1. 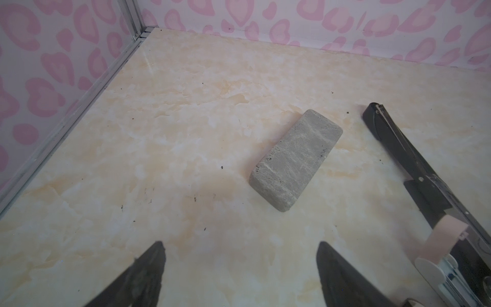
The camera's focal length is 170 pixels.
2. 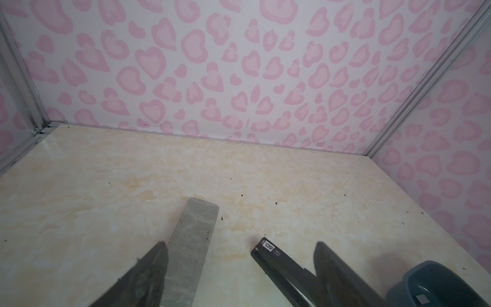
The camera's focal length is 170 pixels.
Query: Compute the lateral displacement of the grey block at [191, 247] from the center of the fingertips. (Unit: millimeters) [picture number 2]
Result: Left: 77mm.
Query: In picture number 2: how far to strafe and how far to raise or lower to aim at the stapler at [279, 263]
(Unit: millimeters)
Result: Right: 72mm, then down: 204mm.
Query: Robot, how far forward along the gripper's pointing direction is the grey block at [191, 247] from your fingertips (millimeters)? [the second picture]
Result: Approximately 129mm.
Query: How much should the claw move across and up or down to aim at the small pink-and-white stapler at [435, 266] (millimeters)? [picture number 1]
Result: Right: 218mm, then down: 100mm.
